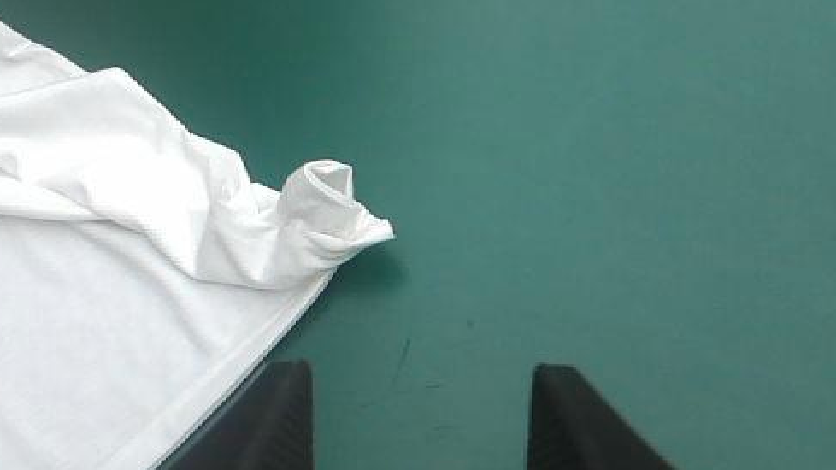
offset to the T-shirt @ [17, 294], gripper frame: 225 millimetres to the left, 147 millimetres down, 329 millimetres forward
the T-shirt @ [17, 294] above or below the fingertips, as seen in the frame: above
